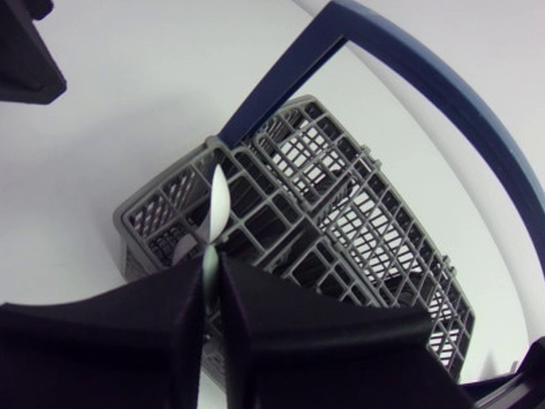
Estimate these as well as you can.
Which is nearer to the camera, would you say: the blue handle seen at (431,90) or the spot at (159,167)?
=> the blue handle seen at (431,90)
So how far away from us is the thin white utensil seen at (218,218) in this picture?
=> 113 mm
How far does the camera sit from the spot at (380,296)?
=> 152 mm
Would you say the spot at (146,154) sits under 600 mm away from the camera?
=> yes
